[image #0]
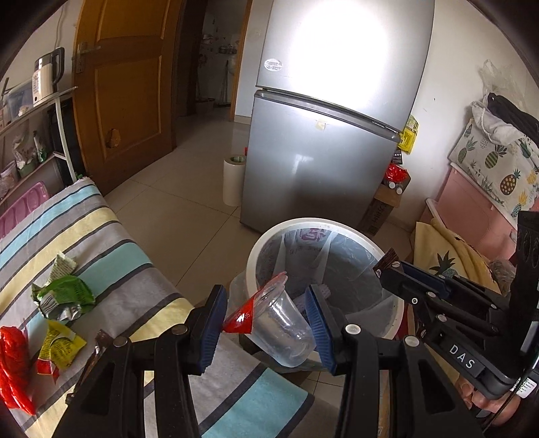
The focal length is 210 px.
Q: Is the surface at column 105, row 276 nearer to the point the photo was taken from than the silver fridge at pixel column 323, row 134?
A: Yes
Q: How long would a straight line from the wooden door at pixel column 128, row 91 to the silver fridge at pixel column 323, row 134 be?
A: ~1.181 m
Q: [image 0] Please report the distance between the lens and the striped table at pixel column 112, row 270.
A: ~0.179 m
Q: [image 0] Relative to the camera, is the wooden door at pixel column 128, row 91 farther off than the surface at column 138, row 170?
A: No
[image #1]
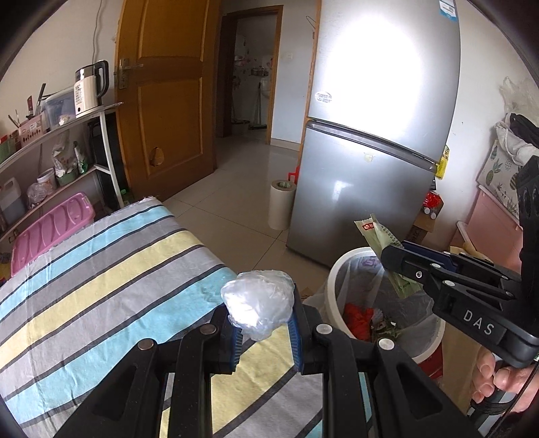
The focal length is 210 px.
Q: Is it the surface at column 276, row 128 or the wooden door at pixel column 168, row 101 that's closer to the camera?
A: The wooden door at pixel column 168, row 101
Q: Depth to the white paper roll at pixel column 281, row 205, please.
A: ~1.045 m
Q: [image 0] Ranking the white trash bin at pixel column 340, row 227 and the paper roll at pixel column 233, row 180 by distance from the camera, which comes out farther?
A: The paper roll
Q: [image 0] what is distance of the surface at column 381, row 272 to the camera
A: ~0.150 m
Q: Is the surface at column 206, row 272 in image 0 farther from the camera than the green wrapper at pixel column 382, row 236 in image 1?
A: Yes
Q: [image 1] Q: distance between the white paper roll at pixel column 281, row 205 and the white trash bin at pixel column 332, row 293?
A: ~0.789 m
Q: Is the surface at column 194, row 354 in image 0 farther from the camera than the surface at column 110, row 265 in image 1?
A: No
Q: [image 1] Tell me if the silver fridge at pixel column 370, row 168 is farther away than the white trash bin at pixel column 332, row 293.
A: Yes
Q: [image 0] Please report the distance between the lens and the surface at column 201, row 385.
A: ~0.126 m
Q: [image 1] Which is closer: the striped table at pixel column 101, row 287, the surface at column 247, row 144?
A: The striped table at pixel column 101, row 287
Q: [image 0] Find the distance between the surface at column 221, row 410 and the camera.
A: ~0.113 m
